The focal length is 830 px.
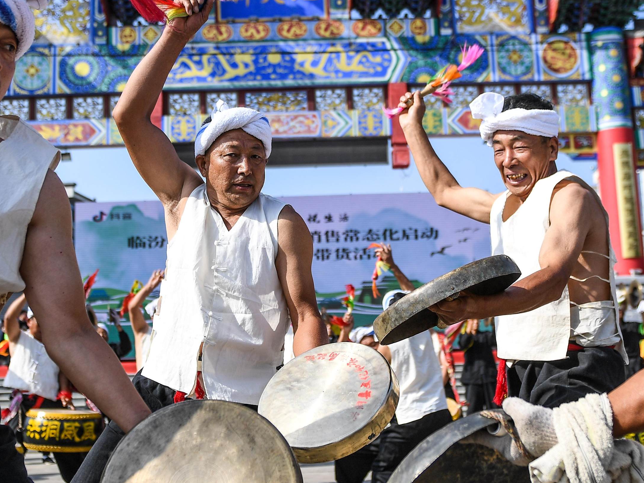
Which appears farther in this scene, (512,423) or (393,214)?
(393,214)

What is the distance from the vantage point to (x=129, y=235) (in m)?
17.0

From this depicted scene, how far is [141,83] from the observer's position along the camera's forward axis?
8.67 ft

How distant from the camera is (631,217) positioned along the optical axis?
60.8 feet

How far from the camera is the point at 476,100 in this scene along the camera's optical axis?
3.32 m

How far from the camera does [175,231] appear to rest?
9.65ft

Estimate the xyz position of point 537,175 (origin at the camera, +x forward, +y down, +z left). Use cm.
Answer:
(314, -25, -81)

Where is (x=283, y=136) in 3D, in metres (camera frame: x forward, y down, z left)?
(18.77, -2.37, 0.86)

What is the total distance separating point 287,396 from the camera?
2.41 m

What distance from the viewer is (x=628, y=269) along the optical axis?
18517mm

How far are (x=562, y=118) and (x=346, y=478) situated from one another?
1512cm

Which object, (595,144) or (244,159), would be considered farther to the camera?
(595,144)

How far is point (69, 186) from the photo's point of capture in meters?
25.6

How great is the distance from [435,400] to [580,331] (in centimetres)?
374

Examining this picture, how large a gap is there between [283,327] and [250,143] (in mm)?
651

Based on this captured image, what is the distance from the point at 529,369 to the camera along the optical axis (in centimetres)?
294

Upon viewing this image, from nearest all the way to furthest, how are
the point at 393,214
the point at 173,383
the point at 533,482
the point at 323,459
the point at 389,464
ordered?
the point at 533,482 < the point at 323,459 < the point at 173,383 < the point at 389,464 < the point at 393,214

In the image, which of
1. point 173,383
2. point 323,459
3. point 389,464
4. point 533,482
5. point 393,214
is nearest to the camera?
point 533,482

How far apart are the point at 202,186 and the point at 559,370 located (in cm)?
139

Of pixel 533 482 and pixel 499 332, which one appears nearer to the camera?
pixel 533 482

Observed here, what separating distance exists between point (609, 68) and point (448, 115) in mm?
3961

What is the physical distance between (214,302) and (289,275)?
0.88 feet

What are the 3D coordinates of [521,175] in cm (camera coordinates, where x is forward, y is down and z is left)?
(315, -25, -75)
